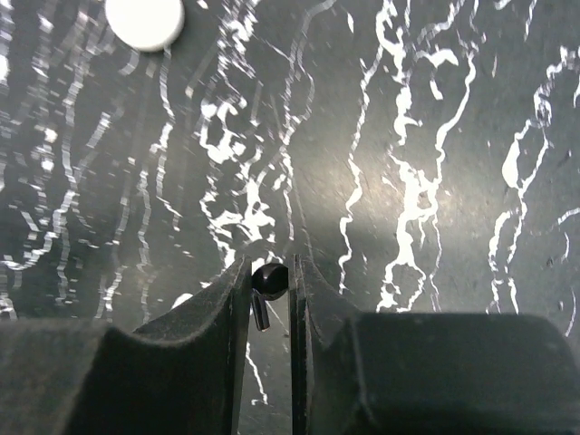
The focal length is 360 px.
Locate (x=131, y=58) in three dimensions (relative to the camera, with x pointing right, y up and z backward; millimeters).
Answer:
(-113, 116, -252)

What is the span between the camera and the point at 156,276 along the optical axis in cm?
24.9

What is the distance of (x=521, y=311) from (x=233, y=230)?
185 mm

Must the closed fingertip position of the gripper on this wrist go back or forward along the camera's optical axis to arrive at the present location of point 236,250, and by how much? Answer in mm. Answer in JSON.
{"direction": "forward", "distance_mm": 90}

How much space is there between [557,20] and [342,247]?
0.18 metres

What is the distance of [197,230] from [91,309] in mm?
101

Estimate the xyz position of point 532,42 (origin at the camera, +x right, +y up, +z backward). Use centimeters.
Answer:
(14.4, 10.6, -20.9)

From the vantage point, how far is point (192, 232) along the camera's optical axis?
24.4 cm

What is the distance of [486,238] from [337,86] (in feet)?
0.43

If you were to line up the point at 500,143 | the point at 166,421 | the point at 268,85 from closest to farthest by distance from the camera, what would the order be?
the point at 166,421 < the point at 500,143 < the point at 268,85

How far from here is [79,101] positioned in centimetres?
25.9

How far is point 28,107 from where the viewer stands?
26.6cm

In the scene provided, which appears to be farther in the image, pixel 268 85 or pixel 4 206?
pixel 4 206

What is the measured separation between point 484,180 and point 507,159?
1.8 centimetres

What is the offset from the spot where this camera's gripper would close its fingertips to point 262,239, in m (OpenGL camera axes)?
(-0.011, 0.004, -0.087)

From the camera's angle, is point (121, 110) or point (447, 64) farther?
point (121, 110)

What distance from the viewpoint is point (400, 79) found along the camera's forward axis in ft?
0.73

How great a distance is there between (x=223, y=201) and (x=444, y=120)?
15.0 centimetres

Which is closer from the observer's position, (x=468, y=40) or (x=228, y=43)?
(x=468, y=40)

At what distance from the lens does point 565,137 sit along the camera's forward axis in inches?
8.13

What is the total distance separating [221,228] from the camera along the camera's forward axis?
24.1 cm

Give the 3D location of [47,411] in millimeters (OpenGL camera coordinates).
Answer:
(-19, -15, -28)

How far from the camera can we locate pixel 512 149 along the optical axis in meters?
0.21

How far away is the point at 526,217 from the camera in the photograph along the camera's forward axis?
0.21 m

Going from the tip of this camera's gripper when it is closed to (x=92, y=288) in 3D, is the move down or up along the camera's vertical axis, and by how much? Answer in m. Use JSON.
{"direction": "down", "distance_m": 0.032}

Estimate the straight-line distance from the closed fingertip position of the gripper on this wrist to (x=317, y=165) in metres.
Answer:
0.10

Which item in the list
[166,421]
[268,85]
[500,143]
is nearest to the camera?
[166,421]
